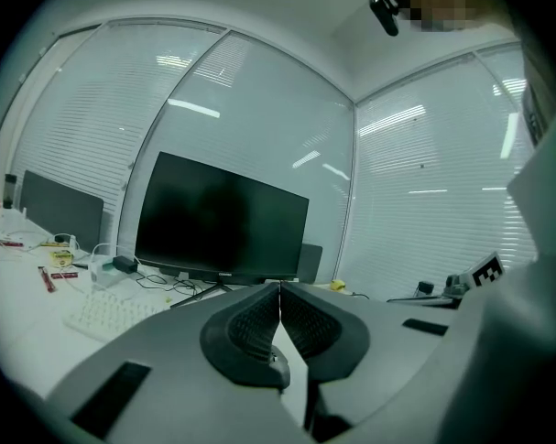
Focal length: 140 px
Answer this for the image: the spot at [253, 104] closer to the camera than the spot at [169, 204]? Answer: No
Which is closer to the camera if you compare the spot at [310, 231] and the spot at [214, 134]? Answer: The spot at [214, 134]
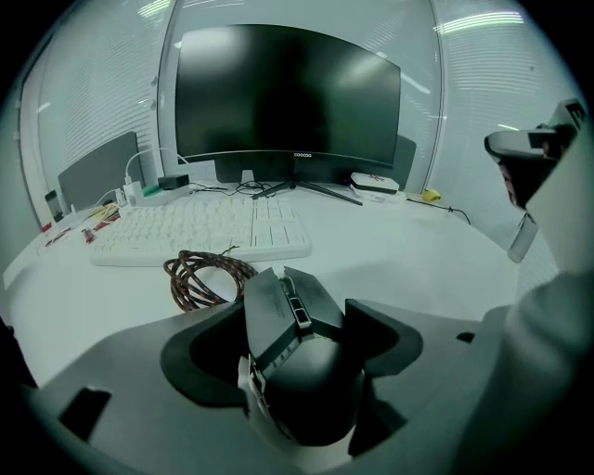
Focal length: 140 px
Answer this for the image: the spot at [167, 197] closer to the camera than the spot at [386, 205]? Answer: Yes
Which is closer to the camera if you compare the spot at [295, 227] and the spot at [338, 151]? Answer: The spot at [295, 227]
